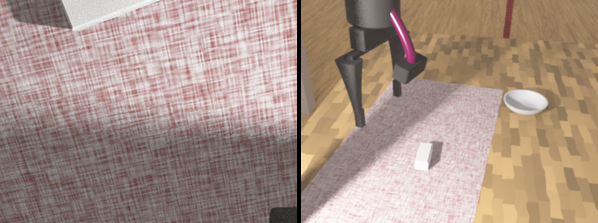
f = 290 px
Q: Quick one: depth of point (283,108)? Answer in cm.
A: Roughly 16.6 cm.
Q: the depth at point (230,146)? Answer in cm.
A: It's about 17.2 cm away.
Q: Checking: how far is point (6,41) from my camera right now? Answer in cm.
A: 15.5 cm, roughly.
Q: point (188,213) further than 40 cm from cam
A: No
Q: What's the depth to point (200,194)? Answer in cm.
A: Estimated at 18.1 cm.
